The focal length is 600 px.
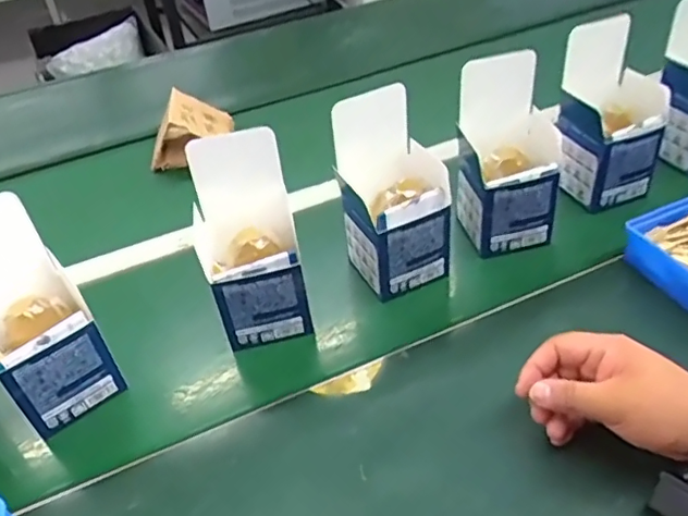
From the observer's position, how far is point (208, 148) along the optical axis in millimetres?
515

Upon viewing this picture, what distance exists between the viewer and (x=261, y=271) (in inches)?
20.47

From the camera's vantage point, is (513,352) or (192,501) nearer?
(192,501)

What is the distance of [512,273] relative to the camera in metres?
0.655

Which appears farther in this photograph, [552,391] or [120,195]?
[120,195]

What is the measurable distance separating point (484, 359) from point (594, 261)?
0.189 metres

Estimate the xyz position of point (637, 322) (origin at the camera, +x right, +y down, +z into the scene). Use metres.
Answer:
(0.273, 0.060, 0.562)

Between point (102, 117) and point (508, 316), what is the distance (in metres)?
0.881

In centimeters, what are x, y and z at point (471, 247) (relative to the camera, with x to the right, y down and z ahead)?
(14.0, -1.1, 66.0)

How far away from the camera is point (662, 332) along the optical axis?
1.792 feet

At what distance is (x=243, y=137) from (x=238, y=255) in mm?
108

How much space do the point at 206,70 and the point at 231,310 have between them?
735mm

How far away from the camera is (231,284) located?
1.715 ft

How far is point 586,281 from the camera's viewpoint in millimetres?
598

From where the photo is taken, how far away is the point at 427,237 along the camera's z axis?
0.572 meters

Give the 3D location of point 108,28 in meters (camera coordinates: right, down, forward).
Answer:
(-0.850, -0.826, 2.177)

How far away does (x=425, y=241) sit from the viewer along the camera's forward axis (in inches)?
22.51

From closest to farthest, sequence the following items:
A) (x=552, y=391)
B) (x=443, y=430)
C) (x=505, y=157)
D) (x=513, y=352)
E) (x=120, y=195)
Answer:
(x=552, y=391), (x=443, y=430), (x=513, y=352), (x=505, y=157), (x=120, y=195)

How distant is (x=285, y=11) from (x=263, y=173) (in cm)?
157.8

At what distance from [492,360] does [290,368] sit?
19.0cm

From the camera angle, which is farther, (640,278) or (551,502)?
(640,278)

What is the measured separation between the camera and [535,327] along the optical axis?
0.559 m

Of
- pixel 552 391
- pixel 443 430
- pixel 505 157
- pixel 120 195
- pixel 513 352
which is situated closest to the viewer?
pixel 552 391
